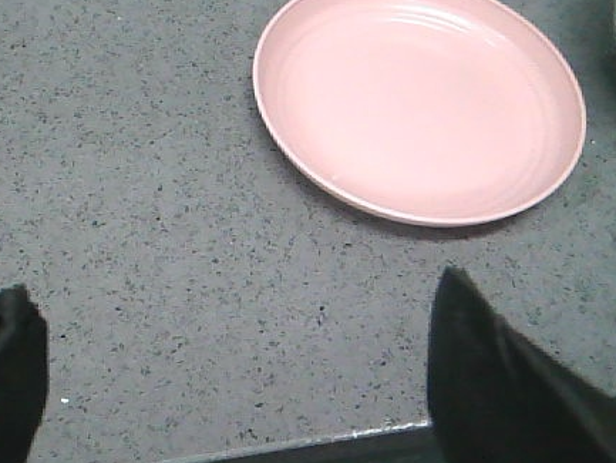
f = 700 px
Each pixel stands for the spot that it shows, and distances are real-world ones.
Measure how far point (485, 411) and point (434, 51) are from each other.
15.6 in
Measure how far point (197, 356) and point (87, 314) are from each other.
2.3 in
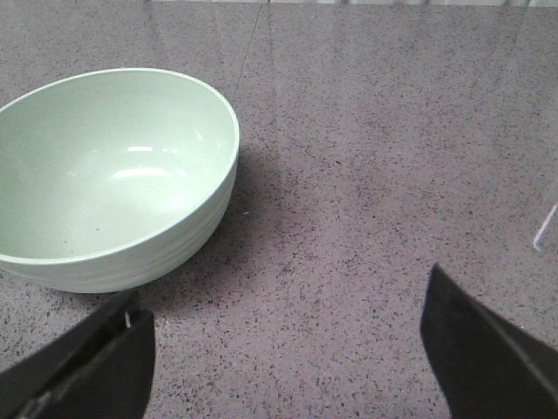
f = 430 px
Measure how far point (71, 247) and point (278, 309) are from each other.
6.8 in
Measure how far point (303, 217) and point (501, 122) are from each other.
9.6 in
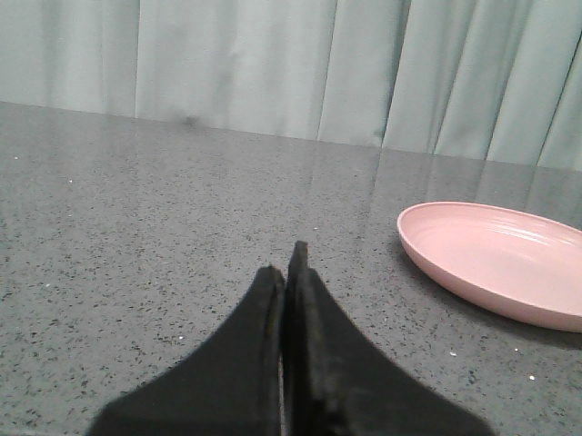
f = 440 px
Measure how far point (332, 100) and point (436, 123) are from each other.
7.4 in
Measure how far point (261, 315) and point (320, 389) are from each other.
1.1 in
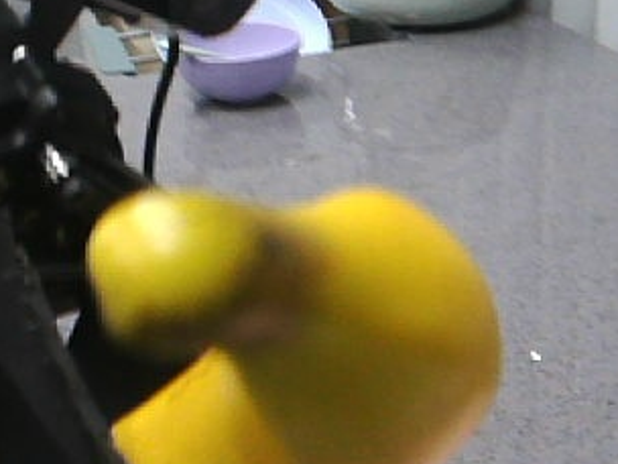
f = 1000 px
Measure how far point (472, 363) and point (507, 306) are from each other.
20.8 in
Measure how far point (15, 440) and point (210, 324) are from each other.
4.0 in
